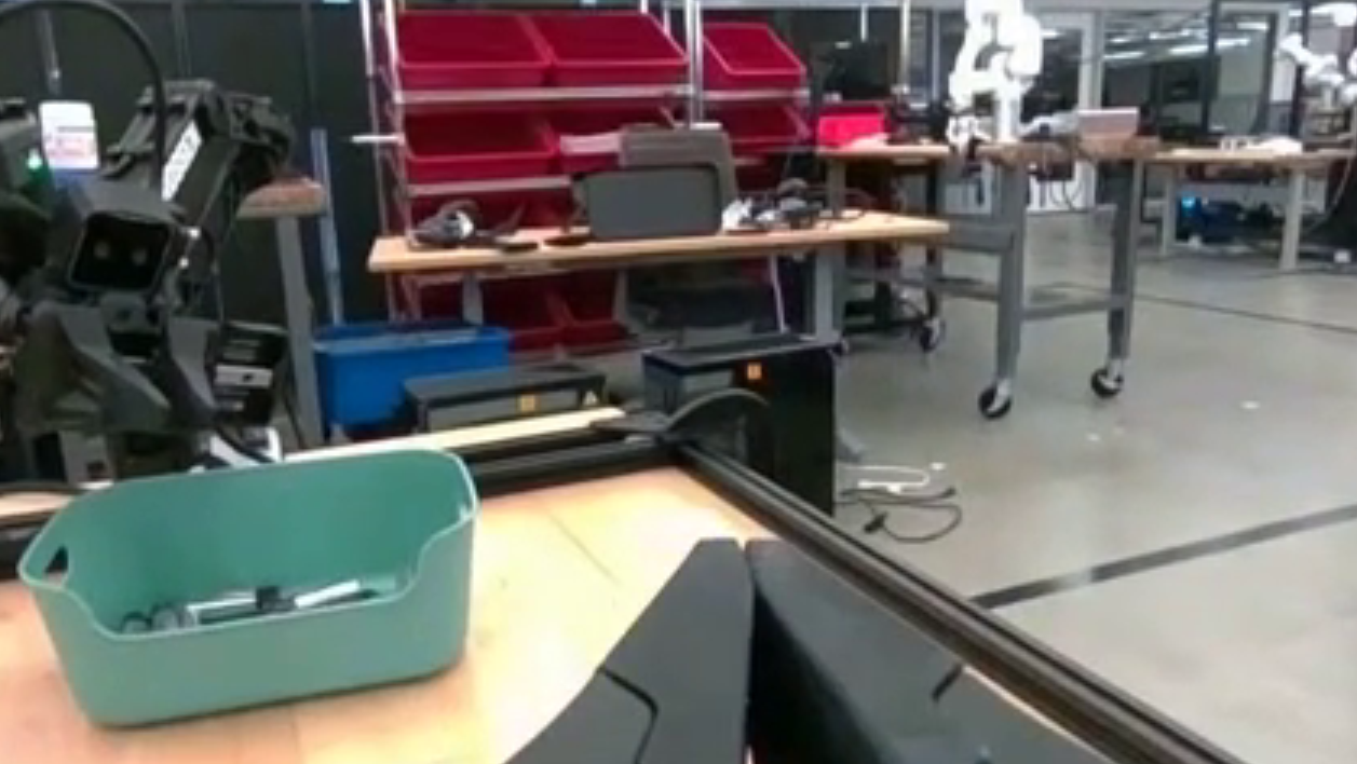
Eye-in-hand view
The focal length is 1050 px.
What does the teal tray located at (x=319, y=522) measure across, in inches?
7.3 in
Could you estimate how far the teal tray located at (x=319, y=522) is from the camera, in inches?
23.0 in
